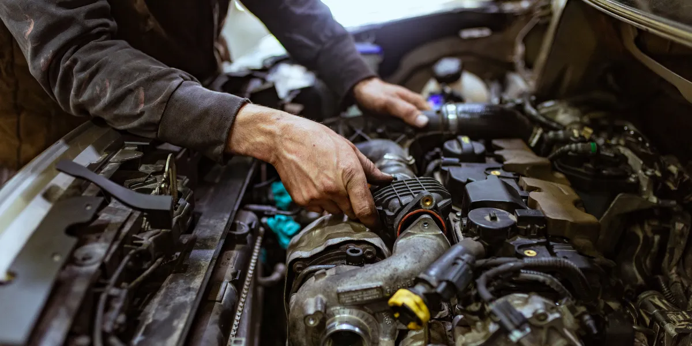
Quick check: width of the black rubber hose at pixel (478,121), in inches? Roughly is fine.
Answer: 2 inches
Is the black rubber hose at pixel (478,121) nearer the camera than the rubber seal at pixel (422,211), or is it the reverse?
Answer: the rubber seal
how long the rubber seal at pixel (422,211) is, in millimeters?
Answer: 55 millimeters
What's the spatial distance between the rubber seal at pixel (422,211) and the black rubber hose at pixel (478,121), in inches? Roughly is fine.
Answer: 12 inches
